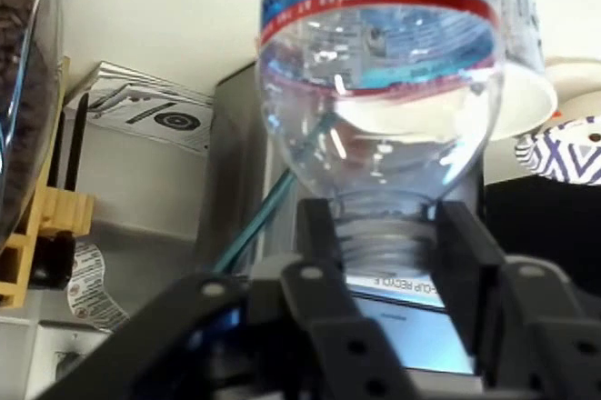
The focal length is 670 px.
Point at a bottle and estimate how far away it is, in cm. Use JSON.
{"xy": [381, 50], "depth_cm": 15.7}
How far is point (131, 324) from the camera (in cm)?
11.0
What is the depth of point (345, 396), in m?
0.09
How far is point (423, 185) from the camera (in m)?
0.16
